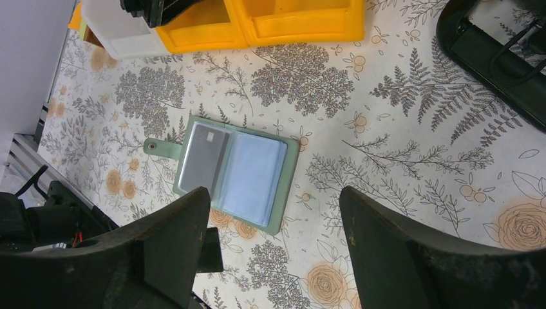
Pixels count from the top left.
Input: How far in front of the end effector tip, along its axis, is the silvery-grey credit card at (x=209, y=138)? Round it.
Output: Around 0.15 m to go.
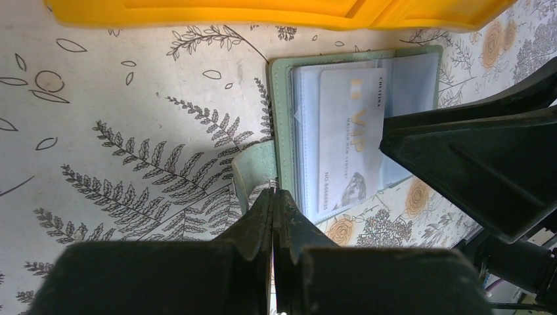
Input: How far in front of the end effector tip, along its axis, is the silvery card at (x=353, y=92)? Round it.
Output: Around 0.06 m to go.
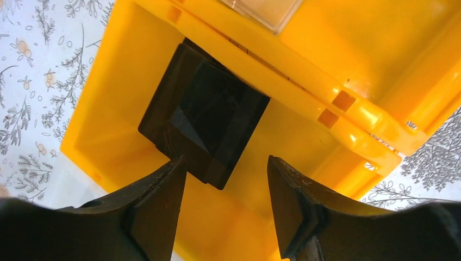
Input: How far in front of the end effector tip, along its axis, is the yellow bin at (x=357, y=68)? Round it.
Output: Around 0.05 m to go.
